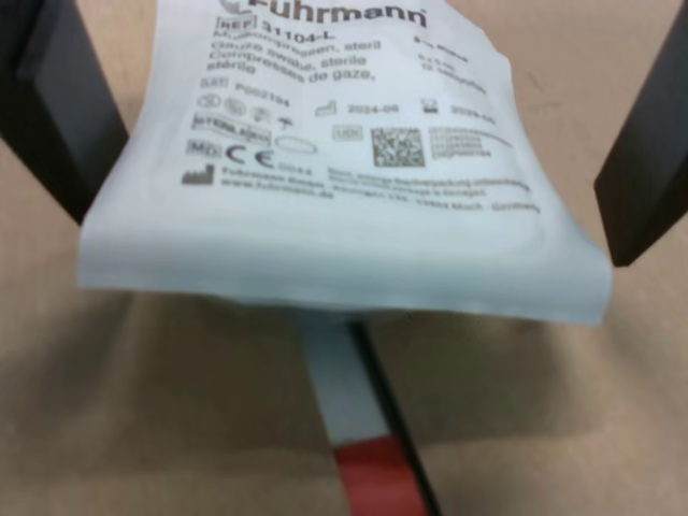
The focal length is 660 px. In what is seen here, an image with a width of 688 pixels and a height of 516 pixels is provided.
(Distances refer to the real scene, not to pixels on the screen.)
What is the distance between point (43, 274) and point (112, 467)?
3.9cm

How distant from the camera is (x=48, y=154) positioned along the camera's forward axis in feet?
0.303

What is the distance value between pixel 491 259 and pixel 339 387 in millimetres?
35

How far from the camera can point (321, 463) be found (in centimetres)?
10.2

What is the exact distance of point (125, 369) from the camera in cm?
10.8

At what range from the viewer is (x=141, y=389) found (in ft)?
0.348

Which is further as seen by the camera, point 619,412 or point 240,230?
point 619,412

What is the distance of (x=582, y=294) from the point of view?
9.9 cm

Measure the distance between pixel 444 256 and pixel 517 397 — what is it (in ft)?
0.120

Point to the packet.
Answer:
(332,182)

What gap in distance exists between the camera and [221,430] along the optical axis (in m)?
0.104

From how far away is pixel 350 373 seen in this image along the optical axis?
0.113 m

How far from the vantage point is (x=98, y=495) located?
0.310 feet

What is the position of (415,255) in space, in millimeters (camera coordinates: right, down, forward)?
(9, 0, 91)

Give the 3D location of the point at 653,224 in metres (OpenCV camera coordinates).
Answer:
(0.048, -0.005, 0.105)

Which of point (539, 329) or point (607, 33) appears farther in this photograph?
point (607, 33)

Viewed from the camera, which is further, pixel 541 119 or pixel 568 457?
pixel 541 119

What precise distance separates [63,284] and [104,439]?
0.102 ft
